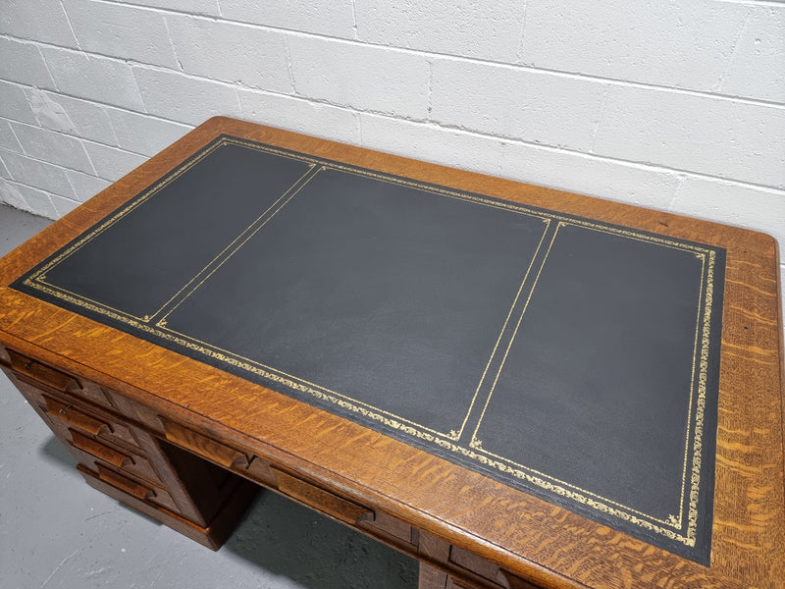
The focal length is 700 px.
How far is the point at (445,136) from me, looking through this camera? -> Close to 1.68m.
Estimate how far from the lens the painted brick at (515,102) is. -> Around 1.54m.
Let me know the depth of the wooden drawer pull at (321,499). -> Roughly 1.21m from the viewpoint.
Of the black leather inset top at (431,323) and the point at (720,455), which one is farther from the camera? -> The black leather inset top at (431,323) is further away.
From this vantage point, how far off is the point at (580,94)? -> 1.47m.
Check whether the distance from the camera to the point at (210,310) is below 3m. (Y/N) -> Y.
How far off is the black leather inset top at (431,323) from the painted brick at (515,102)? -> I get 0.57m.
